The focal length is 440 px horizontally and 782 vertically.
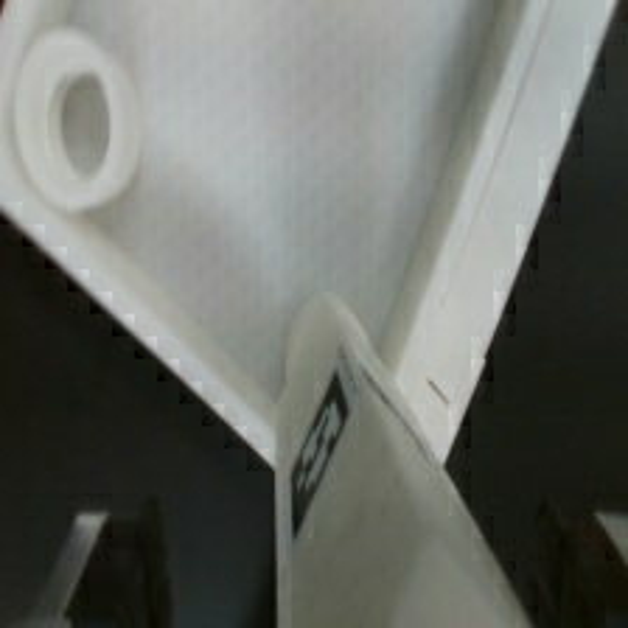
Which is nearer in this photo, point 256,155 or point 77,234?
point 77,234

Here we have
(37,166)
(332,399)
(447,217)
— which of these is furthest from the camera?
(447,217)

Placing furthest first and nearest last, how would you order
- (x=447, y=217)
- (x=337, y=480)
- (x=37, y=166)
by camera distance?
(x=447, y=217) → (x=37, y=166) → (x=337, y=480)

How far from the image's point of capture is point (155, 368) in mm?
182

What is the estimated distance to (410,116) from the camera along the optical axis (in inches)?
7.15

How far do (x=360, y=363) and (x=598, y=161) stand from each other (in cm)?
15.3

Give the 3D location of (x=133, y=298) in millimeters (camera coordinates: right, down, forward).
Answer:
(-64, -2, 153)

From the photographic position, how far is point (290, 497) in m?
0.108

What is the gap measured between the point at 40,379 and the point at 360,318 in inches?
5.10

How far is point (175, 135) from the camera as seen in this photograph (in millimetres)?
172

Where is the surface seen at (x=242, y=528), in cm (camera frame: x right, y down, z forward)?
(-3.3, 5.4, 19.3)

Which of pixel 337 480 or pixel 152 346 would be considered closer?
pixel 337 480

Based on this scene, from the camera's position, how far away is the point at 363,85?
178 millimetres

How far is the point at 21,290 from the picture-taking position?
0.567 feet

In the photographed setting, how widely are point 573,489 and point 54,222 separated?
0.741ft

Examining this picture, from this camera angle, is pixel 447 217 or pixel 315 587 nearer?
pixel 315 587

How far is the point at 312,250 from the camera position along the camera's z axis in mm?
183

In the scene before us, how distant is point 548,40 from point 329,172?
8.4 centimetres

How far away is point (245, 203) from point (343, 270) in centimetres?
4.3

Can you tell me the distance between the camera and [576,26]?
0.160 m

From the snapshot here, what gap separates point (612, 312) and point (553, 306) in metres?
0.029

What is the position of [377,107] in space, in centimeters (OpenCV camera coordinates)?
(2.4, -4.6, 18.0)

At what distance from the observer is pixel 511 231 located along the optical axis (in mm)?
164
